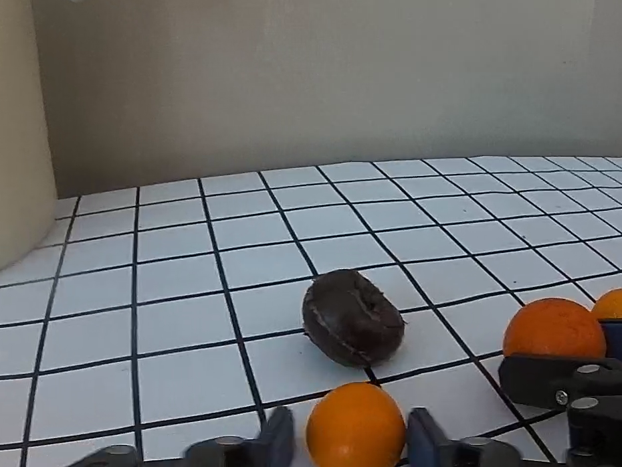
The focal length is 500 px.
**Question:** Based on the photo, is the dark wrinkled fruit at x=350, y=318 narrow enough to grip with fingers that open to 7 centimetres?
(1) No
(2) Yes
**Answer:** 2

**Question:** In this photo, would you say the small round orange fruit at x=357, y=427 is down or up from the dark wrinkled fruit at x=350, y=318?
(1) down
(2) up
**Answer:** 1

